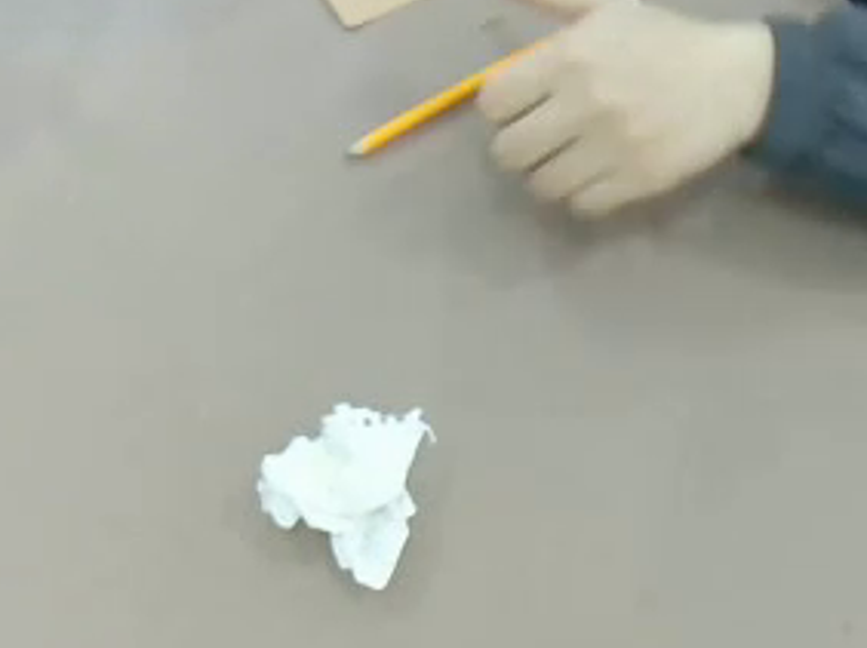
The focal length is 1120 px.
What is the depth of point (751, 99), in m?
0.469
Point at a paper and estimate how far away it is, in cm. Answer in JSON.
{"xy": [333, 480], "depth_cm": 45.8}
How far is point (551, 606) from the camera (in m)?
0.465
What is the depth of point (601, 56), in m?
0.454
